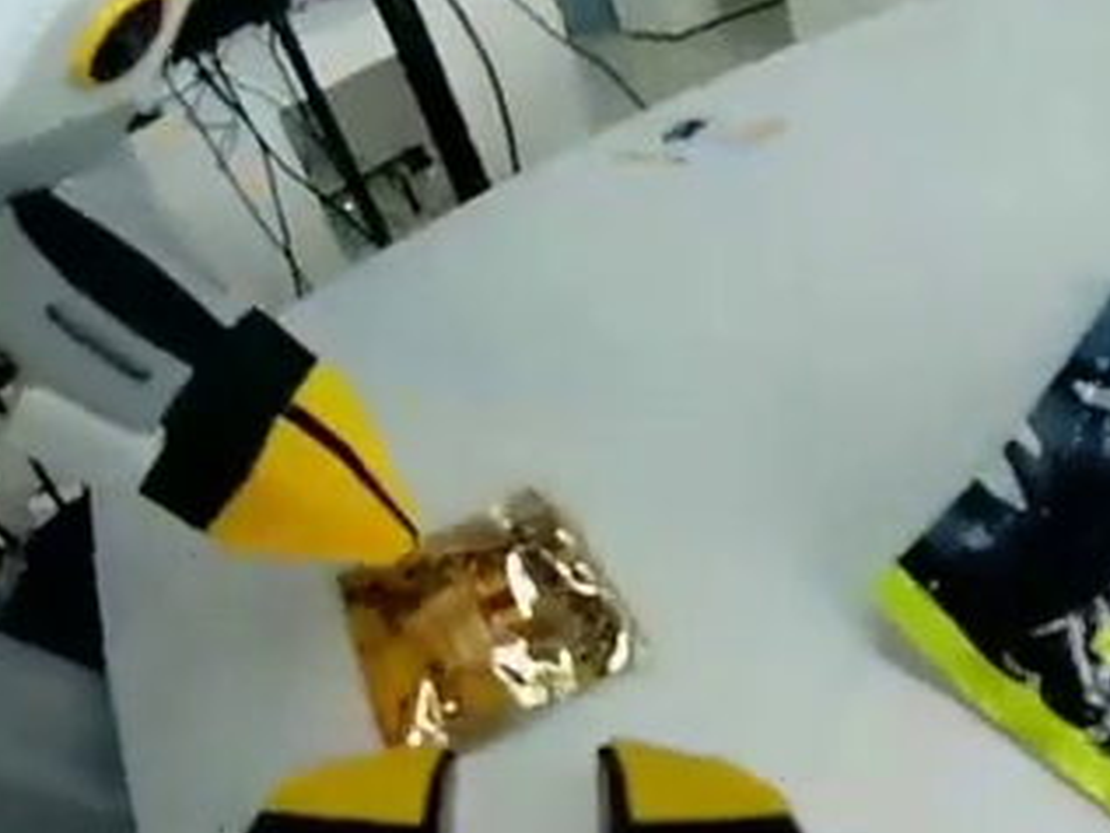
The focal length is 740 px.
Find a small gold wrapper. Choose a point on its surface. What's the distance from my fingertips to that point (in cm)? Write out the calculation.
Where the fingertips would meet: pixel (573, 723), depth: about 12.8 cm
Small gold wrapper: pixel (495, 624), depth: about 16.6 cm
Forward = object depth - fingertip depth = 16.6 - 12.8 = 3.8 cm
Right of the fingertips: about -1.5 cm
Down from the fingertips: about -0.9 cm
Distance = sqrt(forward^2 + right^2 + down^2) = sqrt(3.8^2 + (-1.5)^2 + (-0.9)^2) = 4.2 cm
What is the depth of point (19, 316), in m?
0.116
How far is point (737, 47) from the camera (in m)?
2.844
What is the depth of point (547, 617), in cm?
16.3
